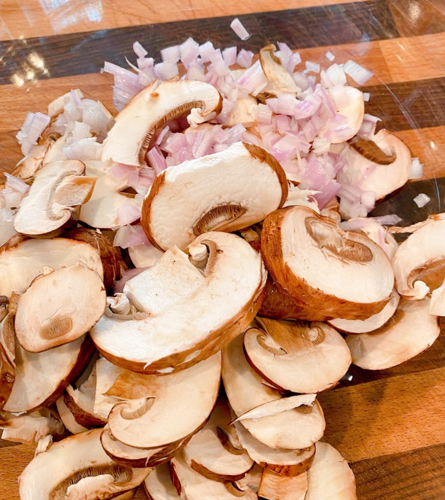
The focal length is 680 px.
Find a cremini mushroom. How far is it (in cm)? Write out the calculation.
Pixel: (185, 307)
Edges: (107, 358), (258, 254)
Apparent size = √((258 - 107)² + (358 - 254)²) = 183 px
Real size ≈ 4.8 cm
Distance from the camera = focal length · real size / apparent size = 680 · 4.8 / 183 = 17.8 cm
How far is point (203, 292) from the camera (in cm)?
18.0
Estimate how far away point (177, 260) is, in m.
0.185
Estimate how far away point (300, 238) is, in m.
0.187
